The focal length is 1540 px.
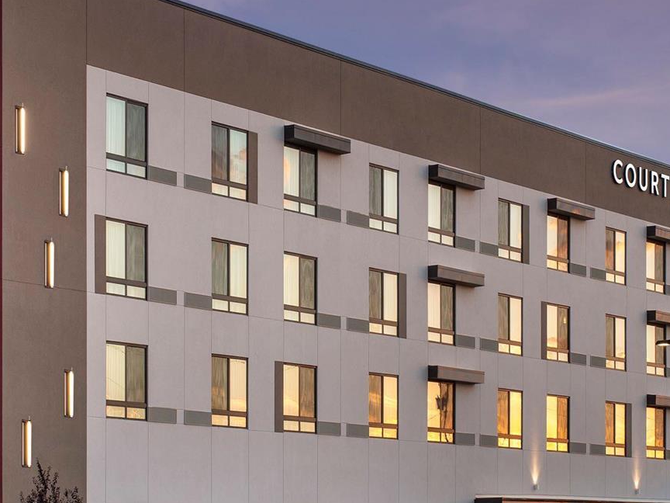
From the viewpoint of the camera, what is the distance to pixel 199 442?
48.3m

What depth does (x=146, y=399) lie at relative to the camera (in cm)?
4685

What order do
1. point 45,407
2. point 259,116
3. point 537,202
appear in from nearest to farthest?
point 45,407 < point 259,116 < point 537,202

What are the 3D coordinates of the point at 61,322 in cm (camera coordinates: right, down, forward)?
(-794, 206, 4445)

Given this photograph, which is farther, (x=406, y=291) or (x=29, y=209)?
(x=406, y=291)

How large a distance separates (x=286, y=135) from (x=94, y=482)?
45.9 feet

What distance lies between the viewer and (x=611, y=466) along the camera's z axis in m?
66.7

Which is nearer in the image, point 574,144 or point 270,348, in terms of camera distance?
point 270,348

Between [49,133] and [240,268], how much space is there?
898cm

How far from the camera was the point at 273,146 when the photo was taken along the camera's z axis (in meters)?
52.1

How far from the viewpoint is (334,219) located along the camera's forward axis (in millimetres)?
54167

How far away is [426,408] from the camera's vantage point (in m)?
57.3

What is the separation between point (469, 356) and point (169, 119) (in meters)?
17.3

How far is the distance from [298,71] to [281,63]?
873 millimetres

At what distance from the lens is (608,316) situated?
6766cm

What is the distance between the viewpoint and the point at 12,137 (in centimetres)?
4357

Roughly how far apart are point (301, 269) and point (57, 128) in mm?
11524

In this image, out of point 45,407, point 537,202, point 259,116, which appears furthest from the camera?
point 537,202

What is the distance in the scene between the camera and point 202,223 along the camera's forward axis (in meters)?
49.2

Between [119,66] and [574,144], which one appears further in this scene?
[574,144]

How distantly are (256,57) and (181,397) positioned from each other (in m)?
11.9

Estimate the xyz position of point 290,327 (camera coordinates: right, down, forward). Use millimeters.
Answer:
(-1512, 2563, 52082)

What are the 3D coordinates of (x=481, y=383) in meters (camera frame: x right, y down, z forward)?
(5.69, 5.09, 59.64)
